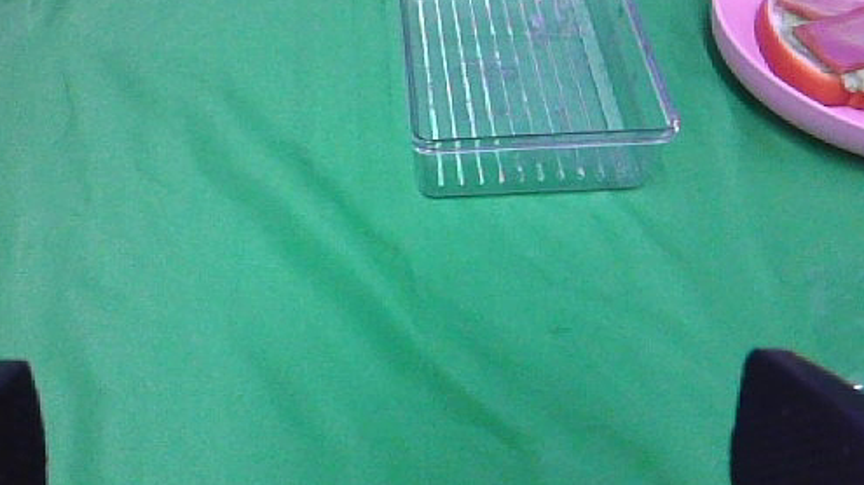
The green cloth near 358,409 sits 27.2 centimeters from the gripper's fingertips.
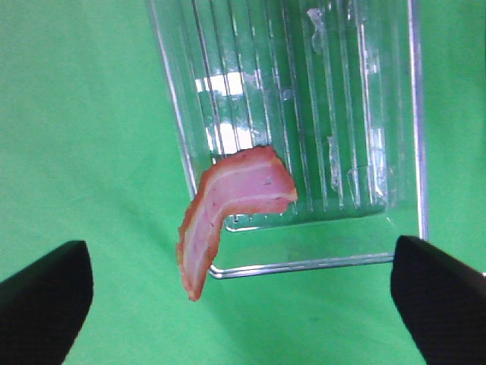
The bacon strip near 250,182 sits 14.2 centimeters from the gripper's fingertips.
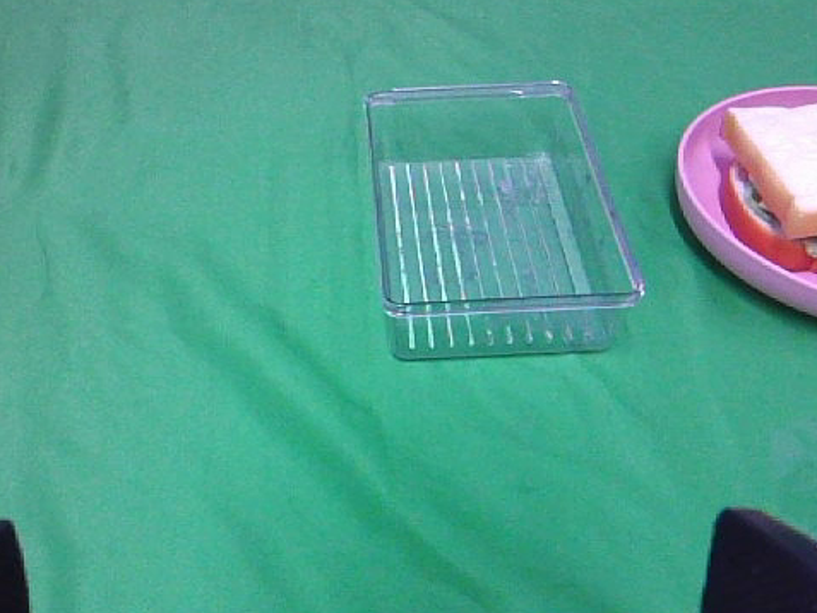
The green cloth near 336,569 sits 27.2 centimeters from the gripper's fingertips.
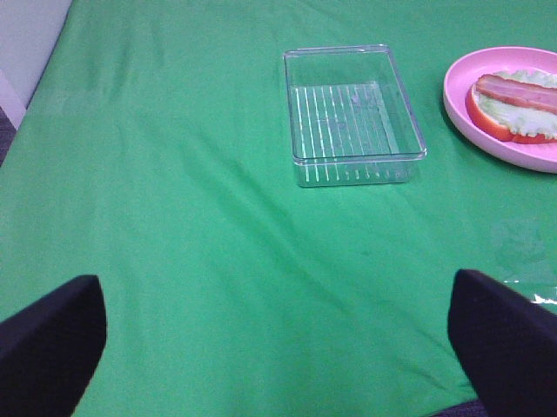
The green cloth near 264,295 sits 27.1 centimeters from the gripper's fingertips.
